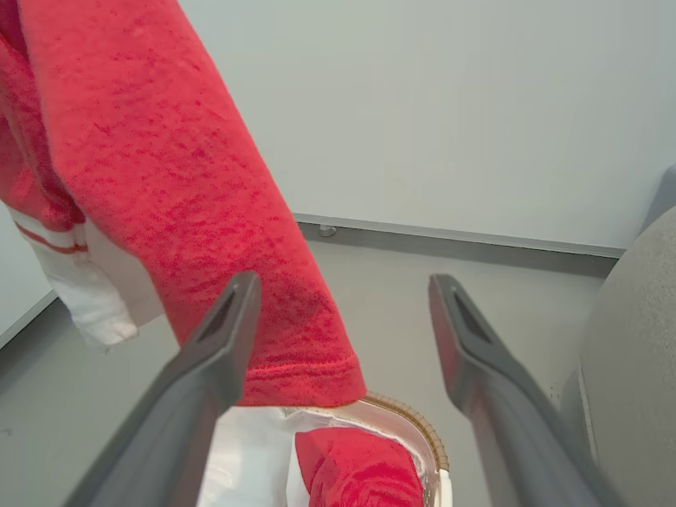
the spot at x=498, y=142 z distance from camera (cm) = 64
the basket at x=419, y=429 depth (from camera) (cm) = 40
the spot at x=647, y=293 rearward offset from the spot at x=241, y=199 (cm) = 21
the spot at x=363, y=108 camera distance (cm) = 66
